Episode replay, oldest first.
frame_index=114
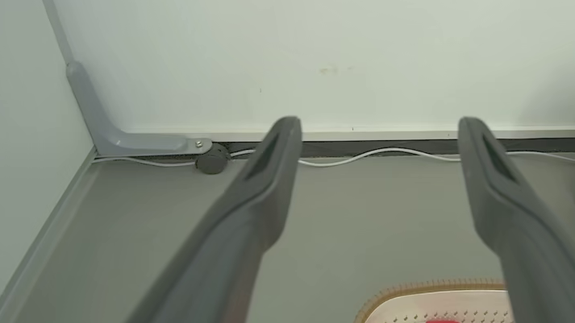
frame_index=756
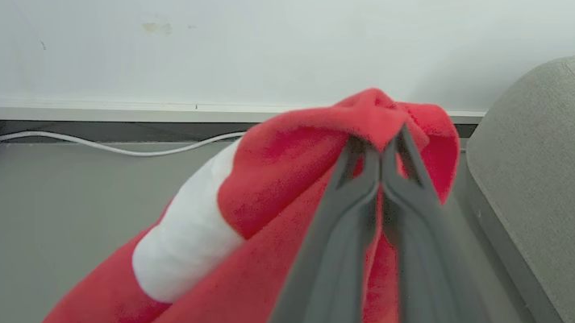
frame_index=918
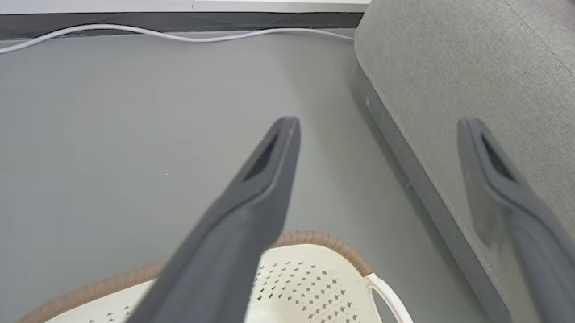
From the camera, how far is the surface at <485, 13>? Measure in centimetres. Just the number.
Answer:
34.1
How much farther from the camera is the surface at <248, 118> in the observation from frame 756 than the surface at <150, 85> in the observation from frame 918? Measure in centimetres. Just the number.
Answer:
7.6
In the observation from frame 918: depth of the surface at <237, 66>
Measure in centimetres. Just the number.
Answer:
55.8
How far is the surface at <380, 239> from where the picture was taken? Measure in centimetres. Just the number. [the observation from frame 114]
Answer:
59.8
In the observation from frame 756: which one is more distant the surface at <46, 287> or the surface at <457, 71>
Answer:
surface at <457, 71>
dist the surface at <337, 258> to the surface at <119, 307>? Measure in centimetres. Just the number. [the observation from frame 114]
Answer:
27.9
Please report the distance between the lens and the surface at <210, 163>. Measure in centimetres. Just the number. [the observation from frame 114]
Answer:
70.1
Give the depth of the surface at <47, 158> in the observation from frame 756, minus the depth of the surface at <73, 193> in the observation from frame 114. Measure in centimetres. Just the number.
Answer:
-14.0
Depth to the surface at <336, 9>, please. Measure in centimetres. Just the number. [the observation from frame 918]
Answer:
61.9
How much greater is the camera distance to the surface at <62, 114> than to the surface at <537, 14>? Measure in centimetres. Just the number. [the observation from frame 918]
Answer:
13.2
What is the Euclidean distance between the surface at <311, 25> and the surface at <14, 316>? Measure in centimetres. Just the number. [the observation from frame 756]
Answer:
41.7
